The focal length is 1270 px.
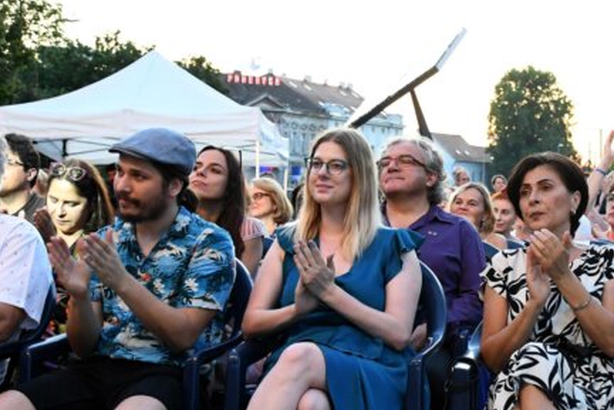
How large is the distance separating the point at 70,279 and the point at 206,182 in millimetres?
1936

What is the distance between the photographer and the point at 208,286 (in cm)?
460

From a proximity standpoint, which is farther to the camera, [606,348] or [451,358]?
[451,358]

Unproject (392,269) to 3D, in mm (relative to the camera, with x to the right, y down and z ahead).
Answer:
(310, 234, 4595)

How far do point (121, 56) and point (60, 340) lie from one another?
48563 mm

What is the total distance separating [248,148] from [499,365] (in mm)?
10901

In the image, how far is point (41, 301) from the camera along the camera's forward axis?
15.5 feet

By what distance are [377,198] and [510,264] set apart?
0.63m

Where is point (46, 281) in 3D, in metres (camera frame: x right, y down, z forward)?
(-0.93, 0.28, 4.74)

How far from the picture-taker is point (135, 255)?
4704 millimetres

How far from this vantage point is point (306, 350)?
4.16 metres

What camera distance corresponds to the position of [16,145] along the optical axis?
712 cm

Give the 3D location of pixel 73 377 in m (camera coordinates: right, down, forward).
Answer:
(-0.80, 0.60, 4.54)

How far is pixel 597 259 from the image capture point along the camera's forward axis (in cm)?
426

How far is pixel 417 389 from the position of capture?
171 inches

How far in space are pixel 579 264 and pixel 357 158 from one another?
3.15 ft

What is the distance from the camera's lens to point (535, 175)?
441 cm

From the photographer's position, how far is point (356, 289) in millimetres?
4528

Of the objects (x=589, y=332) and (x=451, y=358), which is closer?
(x=589, y=332)

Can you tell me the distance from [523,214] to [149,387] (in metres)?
1.40
